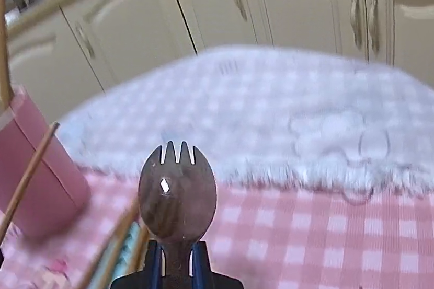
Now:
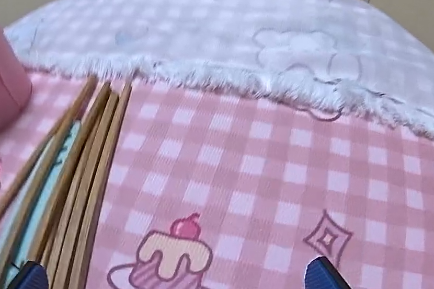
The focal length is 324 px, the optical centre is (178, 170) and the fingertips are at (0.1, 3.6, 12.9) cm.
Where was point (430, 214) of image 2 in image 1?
out of view
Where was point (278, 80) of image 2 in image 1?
[314, 169]
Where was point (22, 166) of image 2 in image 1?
[87, 265]
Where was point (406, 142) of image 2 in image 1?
out of view
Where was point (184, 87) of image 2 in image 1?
[229, 186]
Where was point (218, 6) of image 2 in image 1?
[253, 95]
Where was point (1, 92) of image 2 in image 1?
[61, 195]
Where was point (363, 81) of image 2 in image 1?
[391, 156]
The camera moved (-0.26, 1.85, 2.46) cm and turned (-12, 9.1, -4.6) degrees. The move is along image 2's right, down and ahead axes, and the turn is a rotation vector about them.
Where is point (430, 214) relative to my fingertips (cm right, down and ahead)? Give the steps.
Same point in image 1: out of view, so can't triangulate
Estimated depth: about 13.7 cm
Right of the camera: about 13.9 cm
Down from the camera: about 2.4 cm
From the fingertips = (right, down, depth) - fingertips = (13.9, 2.4, 13.7) - (0.1, 3.6, 12.9) = (13.8, -1.2, 0.8) cm
Between the fingers? no
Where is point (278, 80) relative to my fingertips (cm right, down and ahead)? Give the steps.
Same point in image 1: (314, 169)
Lens distortion: too large to triangulate
Estimated depth: about 19.7 cm
Right of the camera: about 6.5 cm
Down from the camera: about -5.8 cm
From the fingertips = (right, down, depth) - fingertips = (6.5, -5.8, 19.7) - (0.1, 3.6, 12.9) = (6.4, -9.4, 6.8) cm
Between the fingers? no
